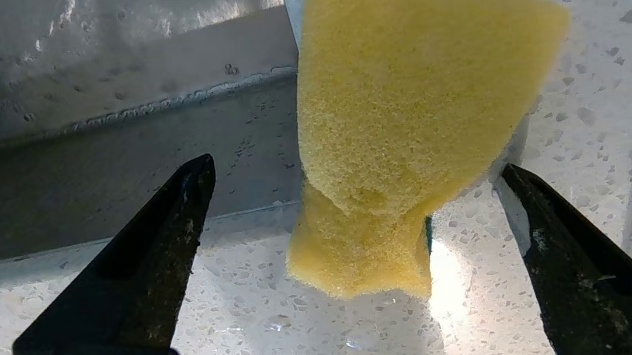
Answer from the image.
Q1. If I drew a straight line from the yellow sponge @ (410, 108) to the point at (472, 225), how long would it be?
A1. 6.2cm

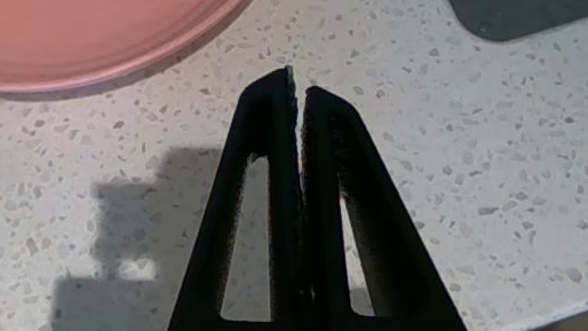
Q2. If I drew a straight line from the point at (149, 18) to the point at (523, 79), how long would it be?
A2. 14.5cm

